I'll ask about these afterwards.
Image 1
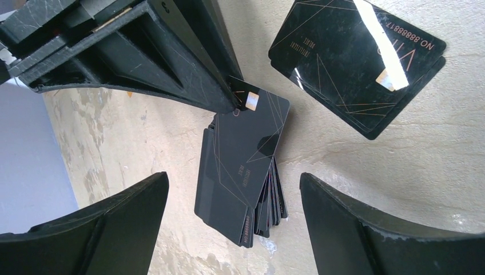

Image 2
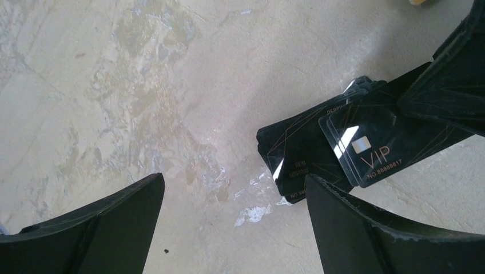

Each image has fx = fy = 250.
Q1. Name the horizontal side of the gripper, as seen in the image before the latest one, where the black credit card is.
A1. right

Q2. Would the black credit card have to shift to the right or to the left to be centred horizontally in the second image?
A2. left

